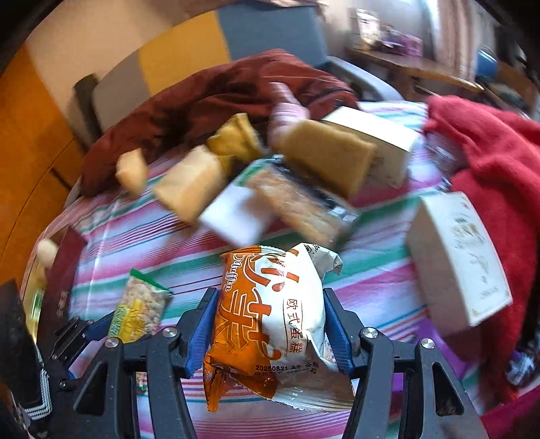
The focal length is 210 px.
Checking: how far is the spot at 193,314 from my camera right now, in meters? 0.091 m
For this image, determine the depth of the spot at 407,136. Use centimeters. 15.3 cm
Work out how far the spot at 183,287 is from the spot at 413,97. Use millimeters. 995 mm
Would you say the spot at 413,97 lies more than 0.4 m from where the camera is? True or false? true
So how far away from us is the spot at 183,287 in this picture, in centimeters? 17.8 cm
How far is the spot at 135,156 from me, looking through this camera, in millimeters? 263 mm
